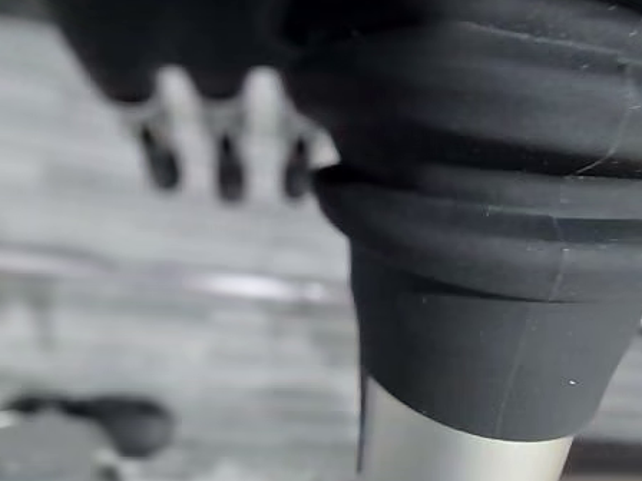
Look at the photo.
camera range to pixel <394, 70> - 7 cm.
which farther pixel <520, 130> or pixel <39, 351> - Pixel <39, 351>.
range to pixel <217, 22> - 9 cm.
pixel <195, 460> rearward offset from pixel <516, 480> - 44 cm.
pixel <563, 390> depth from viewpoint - 9 cm.
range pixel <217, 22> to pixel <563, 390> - 10 cm.
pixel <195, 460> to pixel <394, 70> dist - 58 cm.
